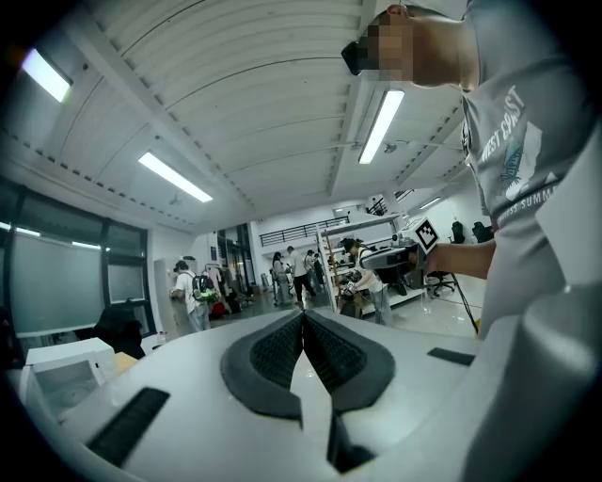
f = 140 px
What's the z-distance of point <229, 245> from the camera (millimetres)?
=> 4685
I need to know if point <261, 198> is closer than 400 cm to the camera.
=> Yes
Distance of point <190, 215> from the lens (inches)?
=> 114.3
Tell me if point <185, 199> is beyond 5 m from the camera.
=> No
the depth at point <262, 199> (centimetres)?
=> 316.3
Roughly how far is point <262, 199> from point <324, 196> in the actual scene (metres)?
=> 1.505
